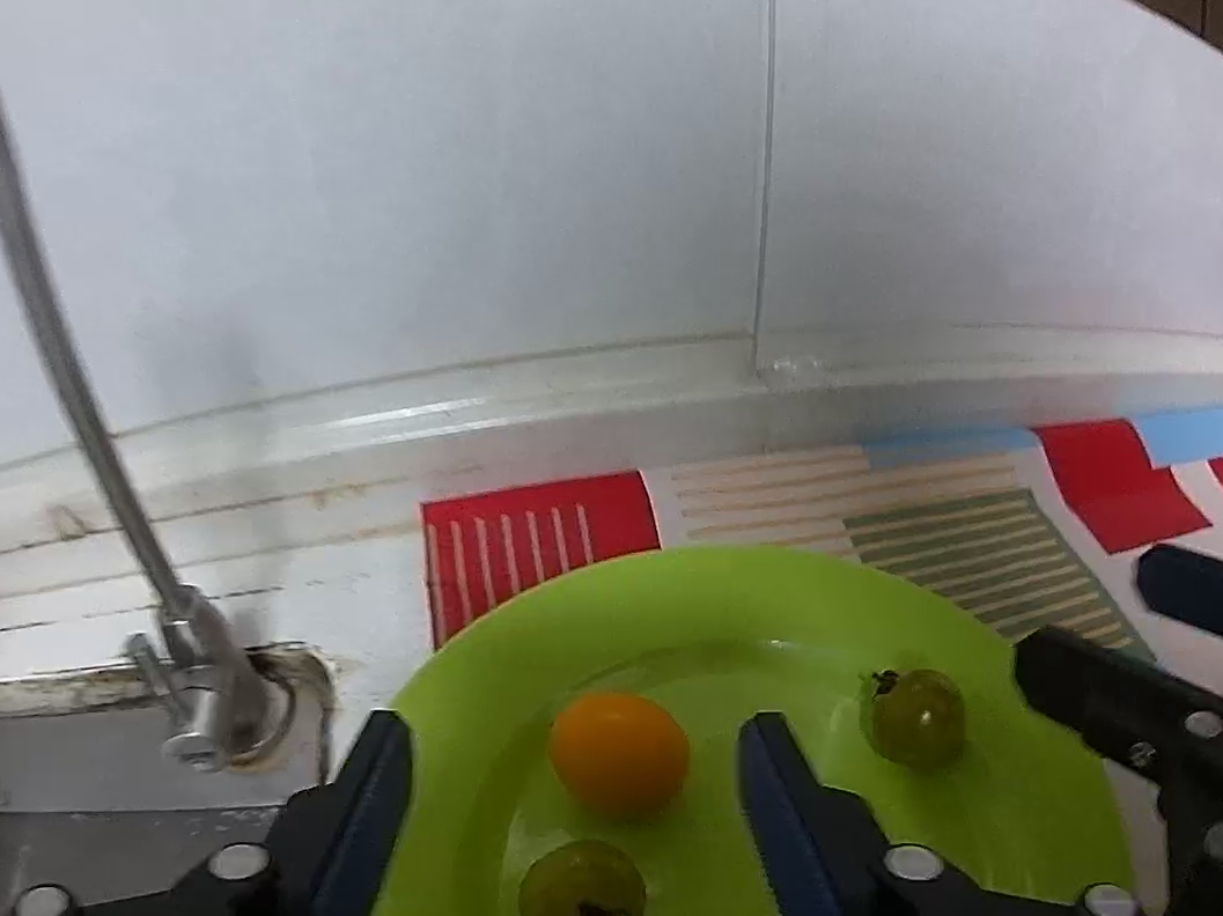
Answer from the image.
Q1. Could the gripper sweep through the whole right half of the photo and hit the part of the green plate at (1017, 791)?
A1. Yes.

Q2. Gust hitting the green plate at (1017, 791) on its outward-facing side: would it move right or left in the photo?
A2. Left.

